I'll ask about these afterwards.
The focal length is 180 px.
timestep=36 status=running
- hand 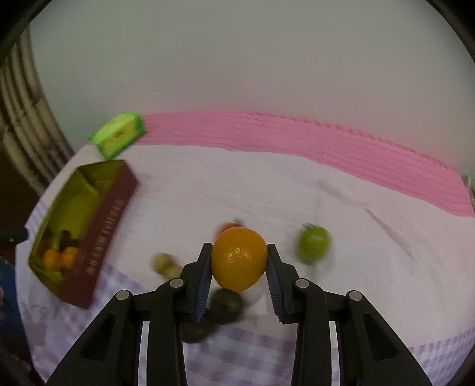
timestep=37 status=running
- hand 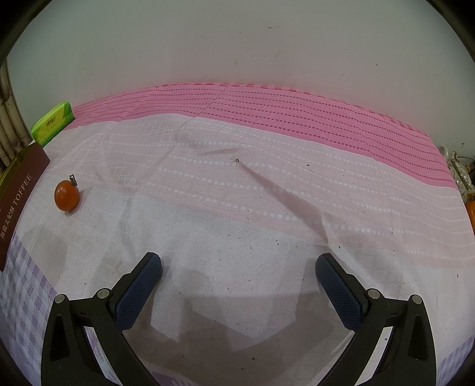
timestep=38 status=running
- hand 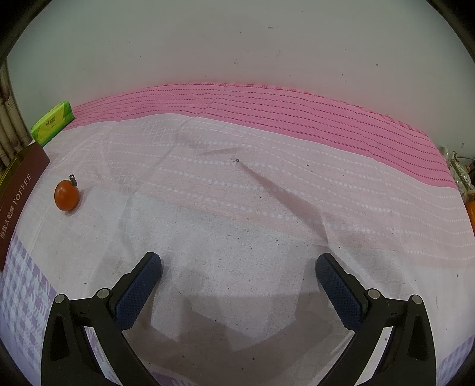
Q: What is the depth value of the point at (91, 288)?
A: 9.2cm
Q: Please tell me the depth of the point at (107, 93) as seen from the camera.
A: 34.0cm
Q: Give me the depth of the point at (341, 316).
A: 6.5cm
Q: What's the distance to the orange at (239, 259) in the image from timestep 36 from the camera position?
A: 10.2cm
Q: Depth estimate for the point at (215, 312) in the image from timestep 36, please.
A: 13.8cm
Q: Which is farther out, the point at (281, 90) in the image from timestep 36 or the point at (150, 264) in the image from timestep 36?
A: the point at (281, 90) in the image from timestep 36
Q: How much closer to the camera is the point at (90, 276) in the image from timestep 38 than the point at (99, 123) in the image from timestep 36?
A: 46.9cm
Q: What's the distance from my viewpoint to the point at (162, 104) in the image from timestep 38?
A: 25.1cm
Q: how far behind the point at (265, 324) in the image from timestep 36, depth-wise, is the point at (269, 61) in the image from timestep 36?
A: 13.7cm
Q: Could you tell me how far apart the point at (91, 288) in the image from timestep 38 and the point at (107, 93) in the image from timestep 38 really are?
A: 50.1cm
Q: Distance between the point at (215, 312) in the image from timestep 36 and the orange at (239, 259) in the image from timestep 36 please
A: 7.6cm
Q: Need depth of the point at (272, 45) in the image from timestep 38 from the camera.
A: 22.4cm
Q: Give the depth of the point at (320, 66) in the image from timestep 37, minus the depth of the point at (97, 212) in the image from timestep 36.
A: 3.8cm
